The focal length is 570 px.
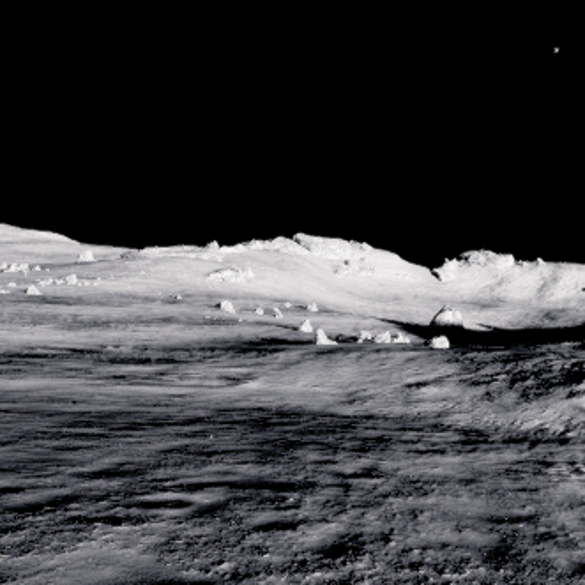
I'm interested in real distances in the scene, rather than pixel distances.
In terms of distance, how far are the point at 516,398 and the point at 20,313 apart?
42322mm

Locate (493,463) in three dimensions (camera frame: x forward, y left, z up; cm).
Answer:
(1275, -484, -416)

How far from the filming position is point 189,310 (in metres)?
73.8

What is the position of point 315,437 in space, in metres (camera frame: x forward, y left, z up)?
(14.09, -0.62, -3.80)

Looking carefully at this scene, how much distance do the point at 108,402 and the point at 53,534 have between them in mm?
11938

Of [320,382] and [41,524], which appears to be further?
[320,382]

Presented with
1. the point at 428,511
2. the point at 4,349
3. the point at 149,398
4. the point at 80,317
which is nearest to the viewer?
the point at 428,511

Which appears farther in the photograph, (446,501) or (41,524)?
(446,501)

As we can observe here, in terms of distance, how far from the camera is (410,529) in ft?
25.0

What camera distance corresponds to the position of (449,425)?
18554mm

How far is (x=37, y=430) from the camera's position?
12963 millimetres

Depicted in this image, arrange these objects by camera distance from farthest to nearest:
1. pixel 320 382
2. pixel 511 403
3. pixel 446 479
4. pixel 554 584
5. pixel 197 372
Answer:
pixel 197 372, pixel 320 382, pixel 511 403, pixel 446 479, pixel 554 584

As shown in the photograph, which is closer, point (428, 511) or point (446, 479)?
point (428, 511)

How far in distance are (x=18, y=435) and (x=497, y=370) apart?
21390mm

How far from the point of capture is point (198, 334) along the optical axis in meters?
47.4

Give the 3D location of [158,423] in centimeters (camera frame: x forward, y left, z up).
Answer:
(1492, 350, -357)

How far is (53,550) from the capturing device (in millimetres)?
6207

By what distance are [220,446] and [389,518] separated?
527 cm

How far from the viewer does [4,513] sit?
7.30 metres

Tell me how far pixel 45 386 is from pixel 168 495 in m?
14.3

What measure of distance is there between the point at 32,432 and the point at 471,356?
2373 centimetres

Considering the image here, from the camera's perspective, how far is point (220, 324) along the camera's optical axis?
184 feet

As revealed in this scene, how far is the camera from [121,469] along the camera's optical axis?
992cm
